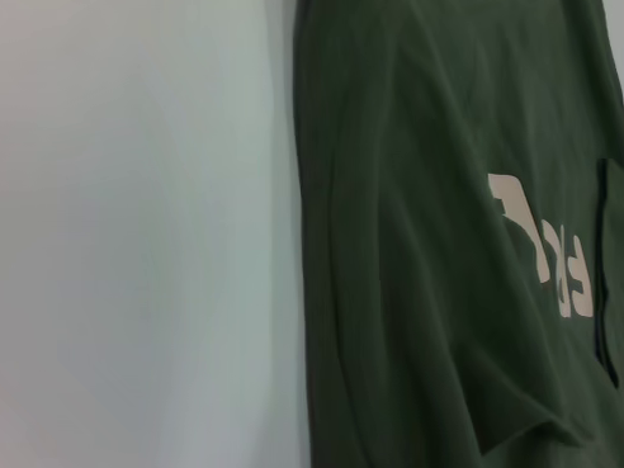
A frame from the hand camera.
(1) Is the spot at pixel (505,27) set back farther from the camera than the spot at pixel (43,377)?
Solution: yes
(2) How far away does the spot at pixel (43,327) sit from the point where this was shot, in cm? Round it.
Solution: 13 centimeters
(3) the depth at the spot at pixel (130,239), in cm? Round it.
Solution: 16 centimeters
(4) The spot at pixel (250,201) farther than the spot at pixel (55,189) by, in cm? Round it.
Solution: 5 centimeters
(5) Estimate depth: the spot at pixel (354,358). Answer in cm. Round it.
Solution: 21 centimeters
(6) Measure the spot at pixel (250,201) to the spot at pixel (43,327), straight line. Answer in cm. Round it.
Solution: 7 centimeters
